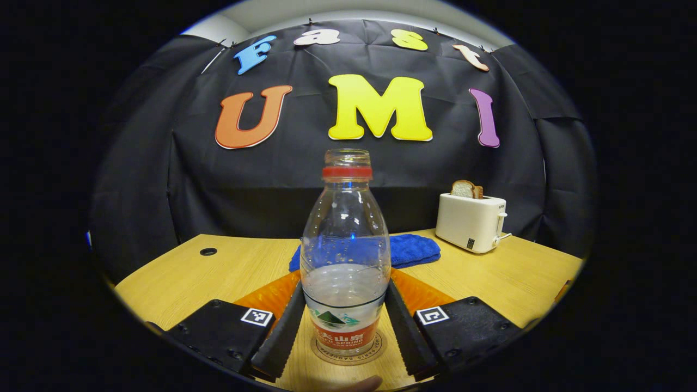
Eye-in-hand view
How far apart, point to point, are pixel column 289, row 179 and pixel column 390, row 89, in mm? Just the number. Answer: 539
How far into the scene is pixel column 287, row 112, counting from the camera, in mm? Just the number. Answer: 520
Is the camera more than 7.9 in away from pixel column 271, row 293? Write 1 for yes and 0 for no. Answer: 0
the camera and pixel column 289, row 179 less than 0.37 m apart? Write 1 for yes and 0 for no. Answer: 0
